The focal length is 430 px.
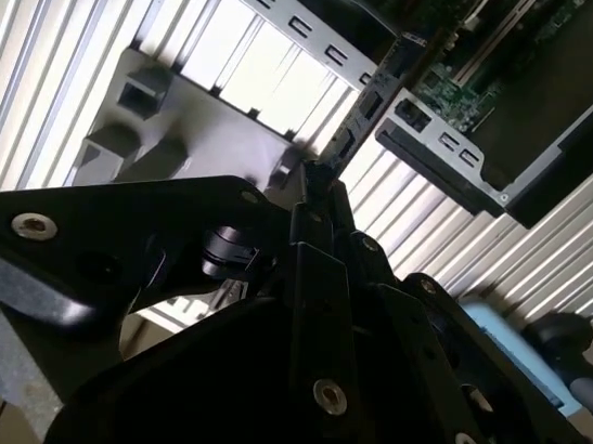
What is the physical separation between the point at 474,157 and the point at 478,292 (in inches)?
11.31

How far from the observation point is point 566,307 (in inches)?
18.74

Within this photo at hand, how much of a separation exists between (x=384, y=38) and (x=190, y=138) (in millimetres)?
233

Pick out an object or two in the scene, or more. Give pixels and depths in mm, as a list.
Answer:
- narrow strip (376, 99): 142 mm

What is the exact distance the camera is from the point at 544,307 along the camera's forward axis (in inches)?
18.72

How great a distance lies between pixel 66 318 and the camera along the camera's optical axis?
0.218ft

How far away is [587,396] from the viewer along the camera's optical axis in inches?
17.26

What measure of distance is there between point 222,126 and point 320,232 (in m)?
0.308

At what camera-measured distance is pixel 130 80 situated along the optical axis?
349 millimetres

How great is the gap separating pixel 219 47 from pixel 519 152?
10.14 inches

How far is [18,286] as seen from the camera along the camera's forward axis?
0.215ft

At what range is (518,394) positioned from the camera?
85 mm

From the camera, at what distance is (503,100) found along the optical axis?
1.169ft

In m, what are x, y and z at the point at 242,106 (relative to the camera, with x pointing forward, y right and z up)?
(0.393, -0.050, 0.106)

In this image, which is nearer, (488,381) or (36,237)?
(36,237)

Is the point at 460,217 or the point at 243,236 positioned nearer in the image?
the point at 243,236

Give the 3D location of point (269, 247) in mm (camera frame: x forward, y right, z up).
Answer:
(109, -7, -6)

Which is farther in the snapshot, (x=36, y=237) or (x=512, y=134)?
(x=512, y=134)
